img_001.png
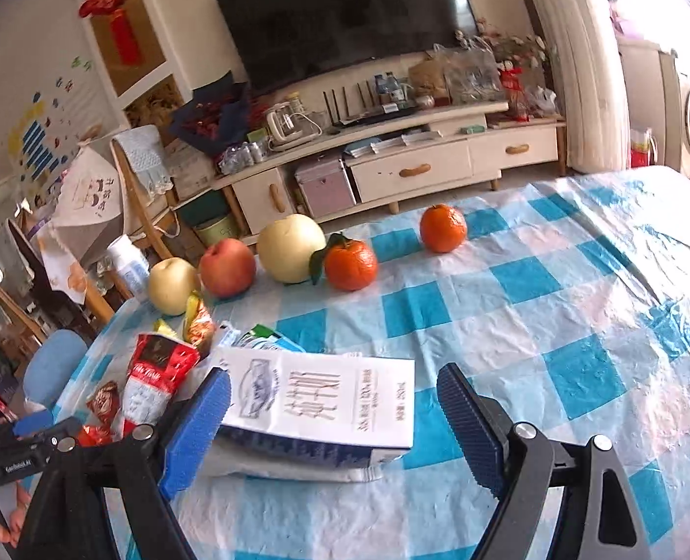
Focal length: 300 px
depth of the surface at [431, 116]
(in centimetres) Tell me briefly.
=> About 115.2 cm.
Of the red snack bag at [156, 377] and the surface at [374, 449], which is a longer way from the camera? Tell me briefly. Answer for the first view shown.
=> The red snack bag at [156, 377], I'd say.
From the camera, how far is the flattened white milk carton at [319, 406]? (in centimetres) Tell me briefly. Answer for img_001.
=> The camera is 15.6 cm from the flattened white milk carton at [319, 406].
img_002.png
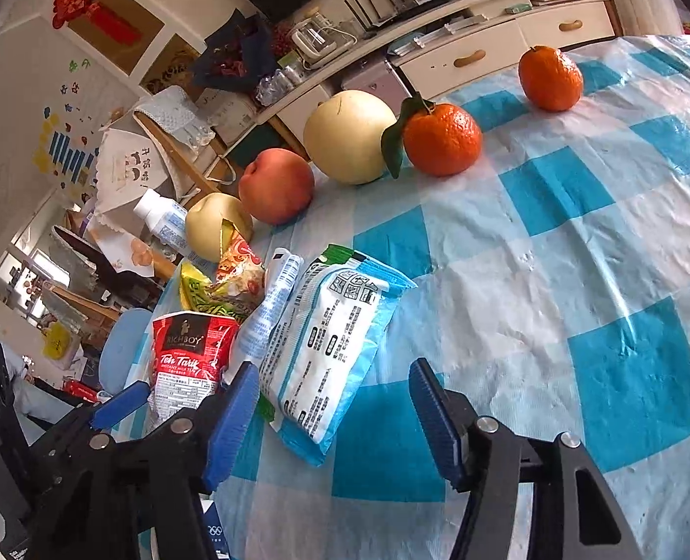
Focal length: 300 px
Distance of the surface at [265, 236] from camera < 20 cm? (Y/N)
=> N
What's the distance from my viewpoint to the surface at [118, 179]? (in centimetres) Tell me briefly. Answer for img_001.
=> The surface at [118, 179] sits about 99.6 cm away.
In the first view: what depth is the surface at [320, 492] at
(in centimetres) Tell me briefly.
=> I'd estimate 15.5 cm.
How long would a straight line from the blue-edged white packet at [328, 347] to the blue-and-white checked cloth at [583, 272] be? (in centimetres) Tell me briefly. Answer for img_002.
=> It's about 12.5 cm.
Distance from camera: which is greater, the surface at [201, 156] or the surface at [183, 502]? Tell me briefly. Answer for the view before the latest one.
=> That's the surface at [201, 156].
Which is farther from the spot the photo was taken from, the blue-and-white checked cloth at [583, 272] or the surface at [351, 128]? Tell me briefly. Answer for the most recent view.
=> That's the surface at [351, 128].
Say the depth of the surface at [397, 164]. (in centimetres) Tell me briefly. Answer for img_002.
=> Roughly 22.6 cm from the viewpoint.
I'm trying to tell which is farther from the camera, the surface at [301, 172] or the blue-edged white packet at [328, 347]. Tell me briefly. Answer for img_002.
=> The surface at [301, 172] is the more distant one.
